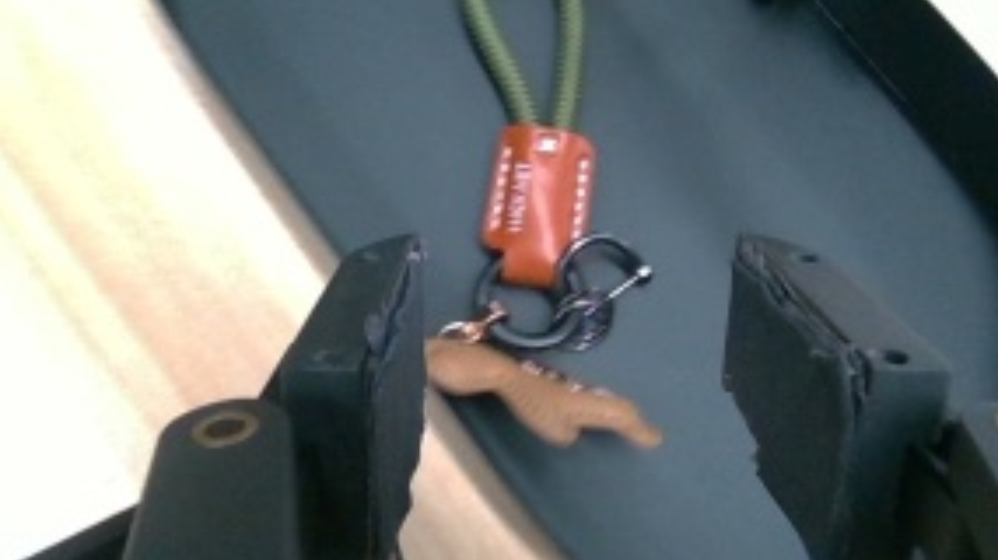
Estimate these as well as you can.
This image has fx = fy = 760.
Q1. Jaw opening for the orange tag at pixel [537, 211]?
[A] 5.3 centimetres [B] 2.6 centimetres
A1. B

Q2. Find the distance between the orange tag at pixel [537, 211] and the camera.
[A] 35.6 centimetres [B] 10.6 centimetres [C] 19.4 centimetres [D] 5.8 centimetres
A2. C

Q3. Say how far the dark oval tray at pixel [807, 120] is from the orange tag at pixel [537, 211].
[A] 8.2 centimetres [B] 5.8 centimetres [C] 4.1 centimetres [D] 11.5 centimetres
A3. A

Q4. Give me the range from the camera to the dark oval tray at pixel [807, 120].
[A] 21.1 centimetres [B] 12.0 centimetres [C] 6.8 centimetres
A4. A

